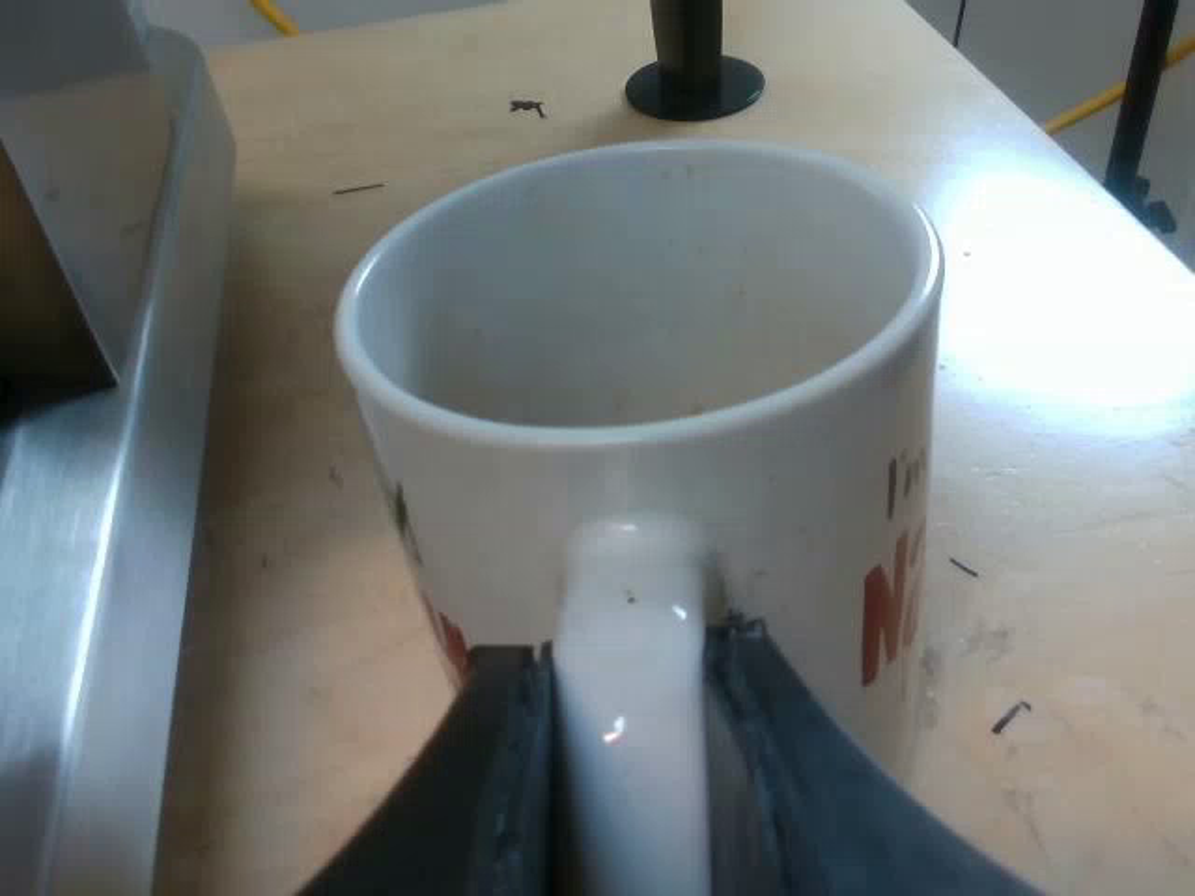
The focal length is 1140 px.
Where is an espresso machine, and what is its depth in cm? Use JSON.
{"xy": [114, 129], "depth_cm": 25.6}
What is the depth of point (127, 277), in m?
0.24
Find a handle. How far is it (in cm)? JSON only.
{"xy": [641, 592], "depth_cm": 11.9}
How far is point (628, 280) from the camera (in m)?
0.19
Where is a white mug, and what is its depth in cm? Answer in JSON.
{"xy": [641, 363], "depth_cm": 20.1}
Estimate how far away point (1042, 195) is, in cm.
34.1
